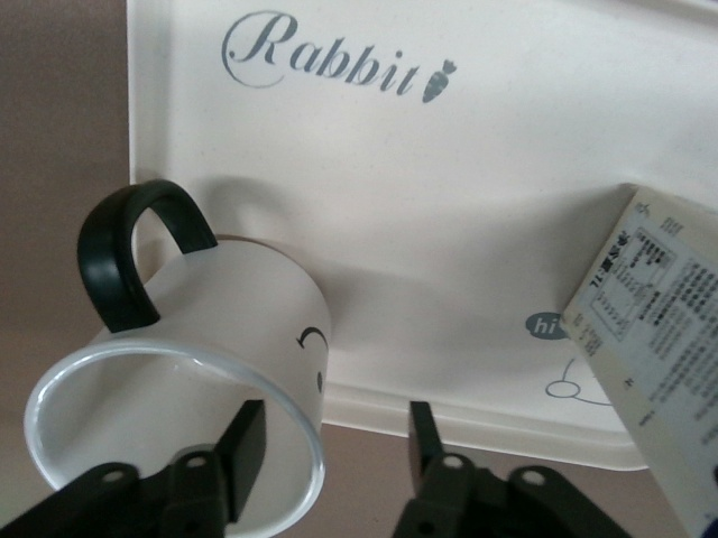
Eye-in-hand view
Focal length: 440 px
Where in the image do you see the cup, and how far from the camera (in centimeters)?
(248, 326), 14.1 cm

Depth reading at pixel (592, 135)?
17.3 cm

How far would I have to move to get from pixel (343, 148) to pixel (171, 169) in a straight line?
7.3 cm

Q: distance between pixel (544, 167) and the tray at (449, 224)?
4.5 cm

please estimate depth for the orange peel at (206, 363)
Not in view

